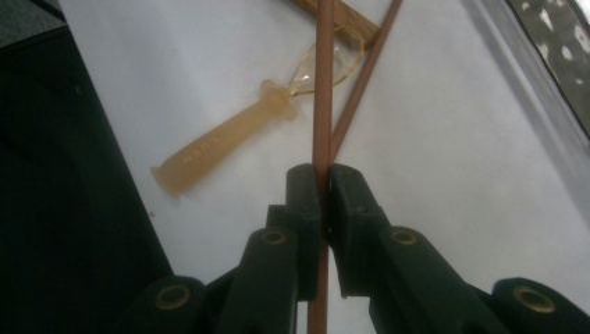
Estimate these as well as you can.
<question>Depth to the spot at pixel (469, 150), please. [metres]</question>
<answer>About 0.172m</answer>
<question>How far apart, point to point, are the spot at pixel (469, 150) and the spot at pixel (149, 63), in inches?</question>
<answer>About 7.4in</answer>
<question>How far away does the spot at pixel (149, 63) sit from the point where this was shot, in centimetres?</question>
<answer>About 17.1cm</answer>
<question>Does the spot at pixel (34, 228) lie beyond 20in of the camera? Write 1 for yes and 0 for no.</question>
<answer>0</answer>
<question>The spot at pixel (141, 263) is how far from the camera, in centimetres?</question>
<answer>About 18.3cm</answer>
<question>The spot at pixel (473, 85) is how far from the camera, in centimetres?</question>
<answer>About 17.5cm</answer>
